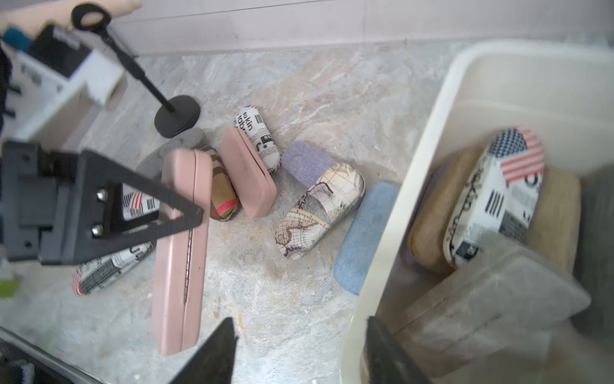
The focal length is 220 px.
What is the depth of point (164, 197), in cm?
18.5
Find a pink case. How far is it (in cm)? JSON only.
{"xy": [188, 165], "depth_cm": 21.6}
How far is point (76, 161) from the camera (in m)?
0.153
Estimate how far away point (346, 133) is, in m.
0.413
